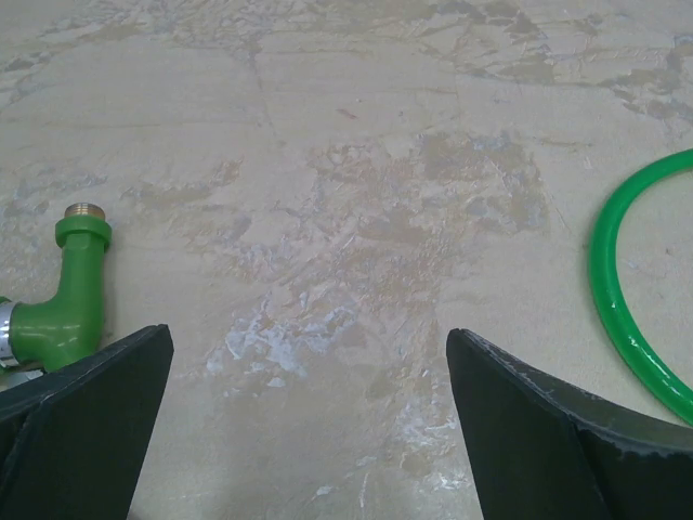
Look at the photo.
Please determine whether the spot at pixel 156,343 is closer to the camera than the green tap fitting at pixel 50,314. yes
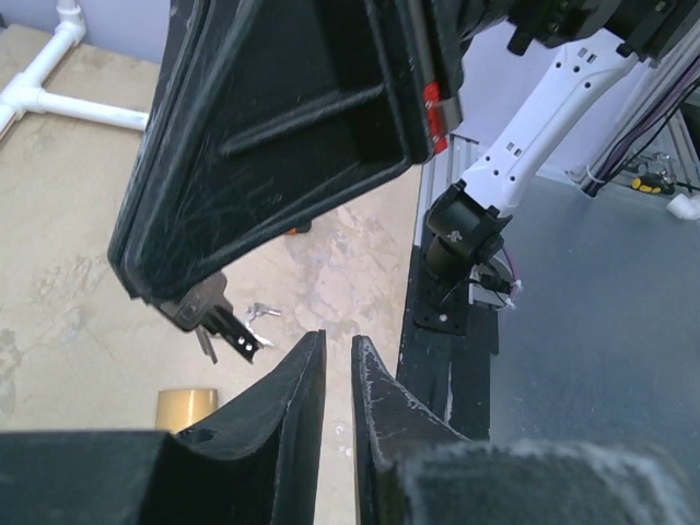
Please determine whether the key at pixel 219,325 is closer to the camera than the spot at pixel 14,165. yes
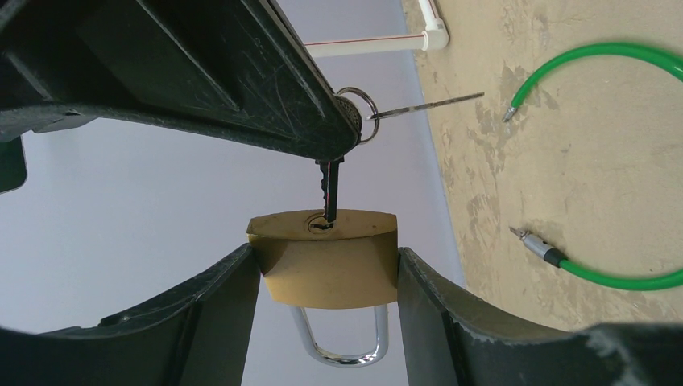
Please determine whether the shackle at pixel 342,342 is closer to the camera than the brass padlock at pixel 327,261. no
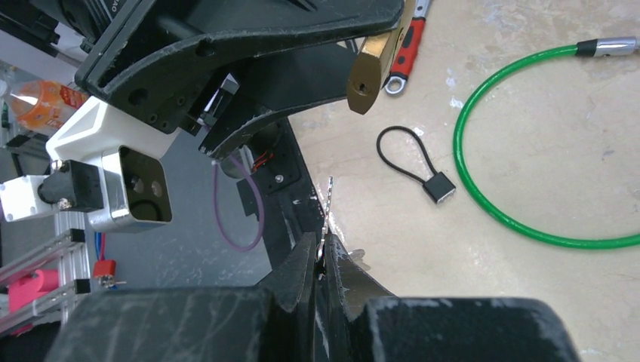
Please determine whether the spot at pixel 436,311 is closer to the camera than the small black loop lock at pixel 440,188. yes
